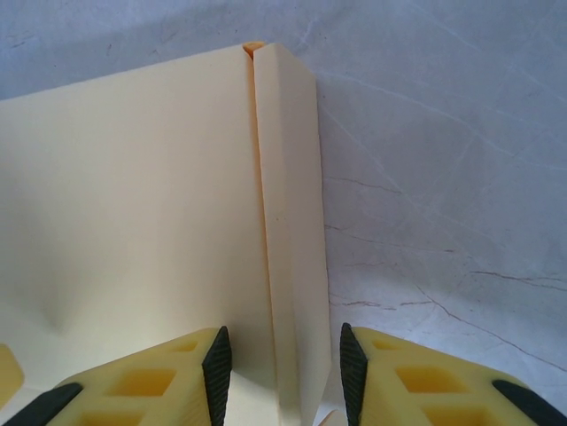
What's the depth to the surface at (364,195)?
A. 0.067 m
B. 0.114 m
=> B.
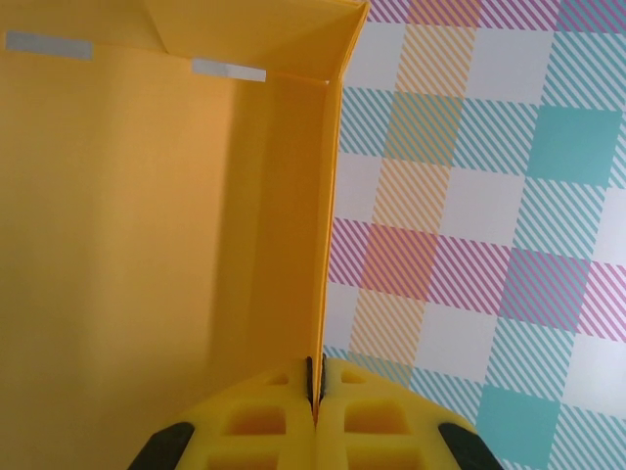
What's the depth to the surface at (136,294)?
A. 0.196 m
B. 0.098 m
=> B.
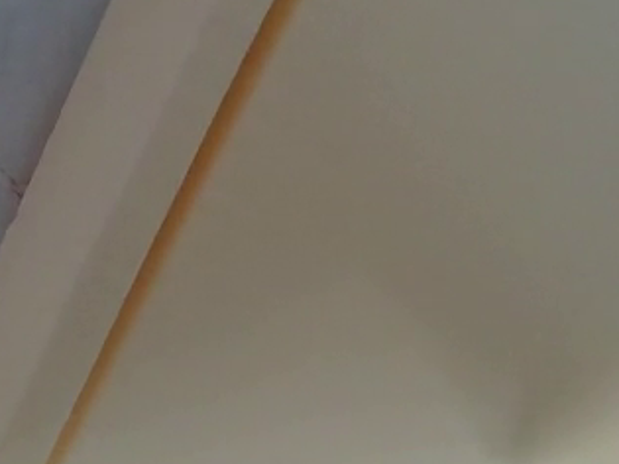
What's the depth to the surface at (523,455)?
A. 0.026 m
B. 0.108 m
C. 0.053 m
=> B.
